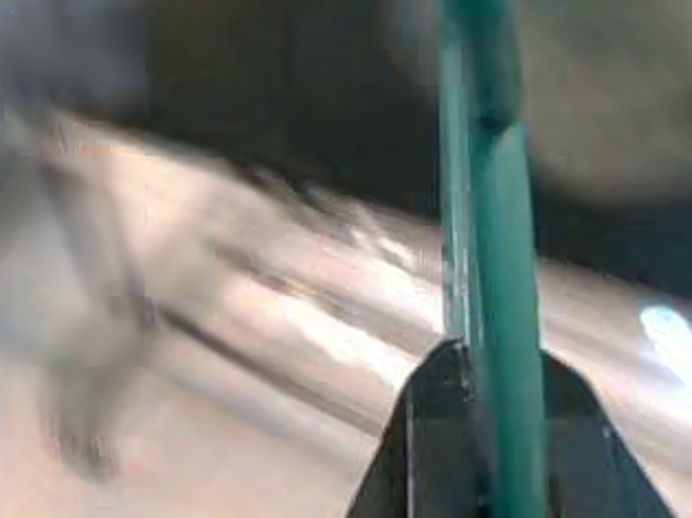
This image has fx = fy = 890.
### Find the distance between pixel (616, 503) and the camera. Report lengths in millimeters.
Roughly 72 mm.

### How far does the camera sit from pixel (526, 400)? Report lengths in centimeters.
Somewhere near 6.7 cm.

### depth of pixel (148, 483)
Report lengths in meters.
It's 0.951 m away.

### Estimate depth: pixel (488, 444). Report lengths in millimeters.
It's roughly 69 mm from the lens.

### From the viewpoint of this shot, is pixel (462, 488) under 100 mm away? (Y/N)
Y

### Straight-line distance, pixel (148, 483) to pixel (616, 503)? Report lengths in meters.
Somewhere around 0.932 m.

